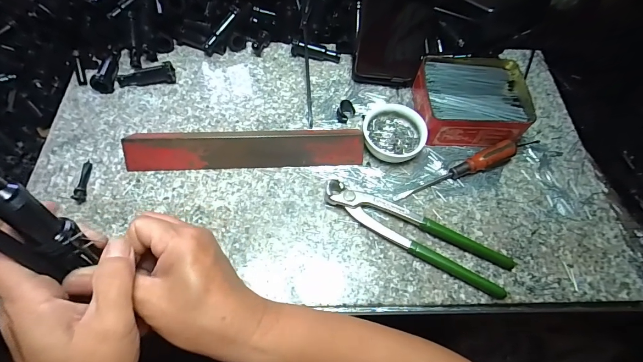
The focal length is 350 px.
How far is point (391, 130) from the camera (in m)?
0.39
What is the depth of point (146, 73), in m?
0.42
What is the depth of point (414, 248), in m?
0.35
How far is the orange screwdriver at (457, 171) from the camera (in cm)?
38.5
